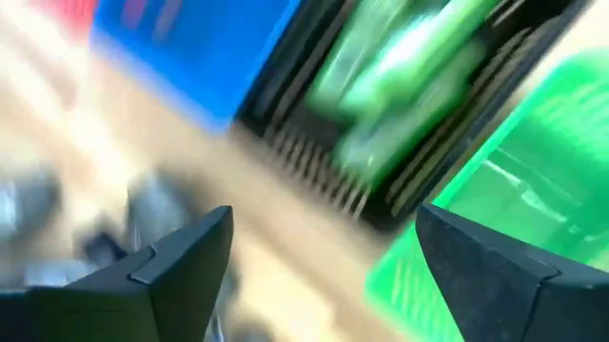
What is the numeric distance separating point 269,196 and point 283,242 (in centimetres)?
3.7

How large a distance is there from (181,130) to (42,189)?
15.0cm

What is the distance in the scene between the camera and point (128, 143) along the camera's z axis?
260 mm

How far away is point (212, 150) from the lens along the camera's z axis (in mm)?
242

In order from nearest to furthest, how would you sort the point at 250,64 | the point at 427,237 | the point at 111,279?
the point at 111,279
the point at 427,237
the point at 250,64

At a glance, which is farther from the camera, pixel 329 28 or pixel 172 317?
pixel 329 28

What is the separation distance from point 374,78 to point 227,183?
13.6 centimetres

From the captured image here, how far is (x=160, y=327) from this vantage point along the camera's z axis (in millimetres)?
61

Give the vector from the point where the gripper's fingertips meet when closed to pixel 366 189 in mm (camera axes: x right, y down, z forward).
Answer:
(28, -7, 81)

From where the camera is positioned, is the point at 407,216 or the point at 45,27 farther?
the point at 45,27

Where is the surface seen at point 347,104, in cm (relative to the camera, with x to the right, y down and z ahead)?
(2.6, -3.9, 18.1)

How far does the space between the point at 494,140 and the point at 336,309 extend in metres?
0.161

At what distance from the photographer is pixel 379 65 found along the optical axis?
6.61 inches

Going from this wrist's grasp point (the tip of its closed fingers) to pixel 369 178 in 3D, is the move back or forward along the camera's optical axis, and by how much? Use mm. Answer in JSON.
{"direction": "forward", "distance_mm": 78}

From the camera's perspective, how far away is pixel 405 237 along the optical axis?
156mm

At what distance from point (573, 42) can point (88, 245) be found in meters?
0.354

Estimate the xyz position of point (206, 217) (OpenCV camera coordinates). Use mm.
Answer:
(-29, 14, 94)

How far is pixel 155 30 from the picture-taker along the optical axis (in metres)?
0.230

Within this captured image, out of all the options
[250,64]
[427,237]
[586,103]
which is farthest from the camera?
[250,64]

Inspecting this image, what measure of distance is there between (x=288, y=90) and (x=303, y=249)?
116 mm

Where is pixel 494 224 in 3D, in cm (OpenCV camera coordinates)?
(12.2, 3.4, 19.8)

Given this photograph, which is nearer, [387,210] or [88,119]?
[387,210]

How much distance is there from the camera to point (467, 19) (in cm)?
15.9

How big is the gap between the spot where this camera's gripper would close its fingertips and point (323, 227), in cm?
12.1

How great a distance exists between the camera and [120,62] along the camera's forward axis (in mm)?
252

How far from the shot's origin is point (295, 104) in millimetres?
198

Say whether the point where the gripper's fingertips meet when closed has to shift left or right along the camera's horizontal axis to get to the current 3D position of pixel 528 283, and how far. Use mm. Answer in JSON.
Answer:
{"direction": "right", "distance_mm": 35}
